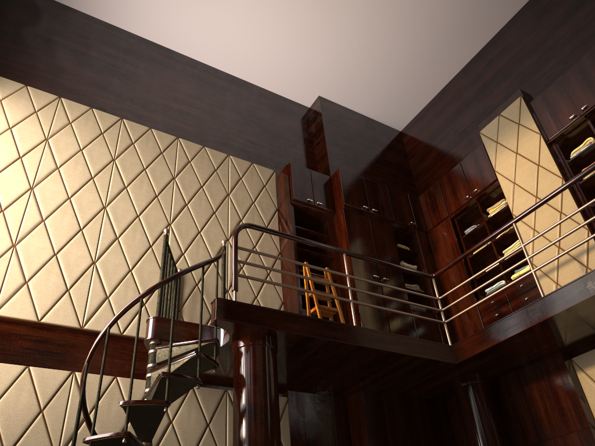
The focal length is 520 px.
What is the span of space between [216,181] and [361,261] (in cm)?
176

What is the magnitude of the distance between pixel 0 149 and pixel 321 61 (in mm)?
3971

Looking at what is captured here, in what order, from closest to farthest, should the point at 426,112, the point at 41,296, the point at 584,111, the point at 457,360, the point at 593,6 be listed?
the point at 41,296
the point at 457,360
the point at 584,111
the point at 593,6
the point at 426,112

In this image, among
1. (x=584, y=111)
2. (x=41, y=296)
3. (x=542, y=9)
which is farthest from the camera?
(x=542, y=9)

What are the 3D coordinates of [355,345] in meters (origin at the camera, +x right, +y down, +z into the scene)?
(0.43, 0.92, 3.87)

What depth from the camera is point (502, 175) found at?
213 inches

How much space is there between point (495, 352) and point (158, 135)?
3.89m

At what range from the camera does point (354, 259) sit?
533 cm

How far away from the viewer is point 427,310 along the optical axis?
5.69 m

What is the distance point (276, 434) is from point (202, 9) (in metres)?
4.84

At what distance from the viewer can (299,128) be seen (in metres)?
6.94

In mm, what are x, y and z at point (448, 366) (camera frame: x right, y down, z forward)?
(1285, 1216, 4375)

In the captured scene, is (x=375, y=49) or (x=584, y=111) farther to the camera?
(x=375, y=49)

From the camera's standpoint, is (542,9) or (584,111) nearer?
(584,111)

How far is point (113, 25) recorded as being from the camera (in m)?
6.11

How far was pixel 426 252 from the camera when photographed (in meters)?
6.02

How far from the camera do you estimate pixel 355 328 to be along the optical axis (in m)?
3.97

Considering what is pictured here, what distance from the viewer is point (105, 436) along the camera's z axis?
2806 mm

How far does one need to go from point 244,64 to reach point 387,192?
2490 mm

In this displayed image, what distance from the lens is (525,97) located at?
5495mm

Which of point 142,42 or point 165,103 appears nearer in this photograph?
point 165,103

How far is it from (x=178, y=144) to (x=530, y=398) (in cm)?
418

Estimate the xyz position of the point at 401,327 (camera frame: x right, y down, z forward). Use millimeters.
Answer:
(1035, 1041, 5143)
